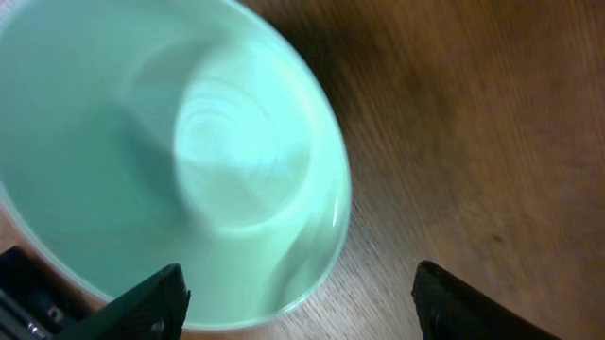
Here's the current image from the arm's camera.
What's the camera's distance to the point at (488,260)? It's about 14.4 cm away.
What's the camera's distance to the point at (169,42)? It's about 11.7 cm away.
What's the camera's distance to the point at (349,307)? It's about 16.8 cm away.
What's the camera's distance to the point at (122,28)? It's about 11.0 cm away.
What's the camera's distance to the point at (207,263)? It's about 13.8 cm away.
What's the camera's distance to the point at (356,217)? It's about 14.5 cm away.
